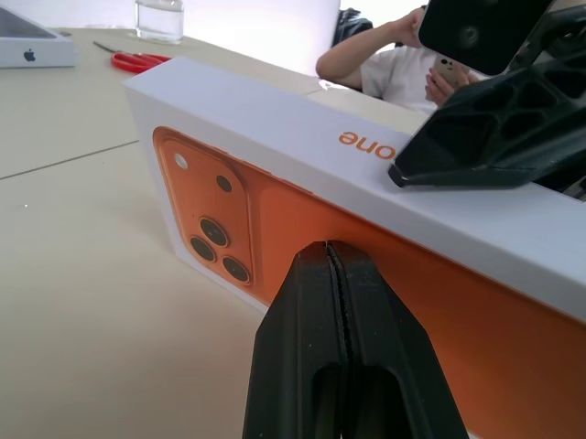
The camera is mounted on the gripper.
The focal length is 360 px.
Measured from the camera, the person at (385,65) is 101.5 centimetres away.
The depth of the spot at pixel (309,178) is 9.7 centimetres.
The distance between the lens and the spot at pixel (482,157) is 8.1 centimetres.
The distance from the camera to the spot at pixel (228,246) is 14.4 centimetres.
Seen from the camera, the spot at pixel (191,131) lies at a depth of 11.5 centimetres.
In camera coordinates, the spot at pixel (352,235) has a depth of 9.8 centimetres.
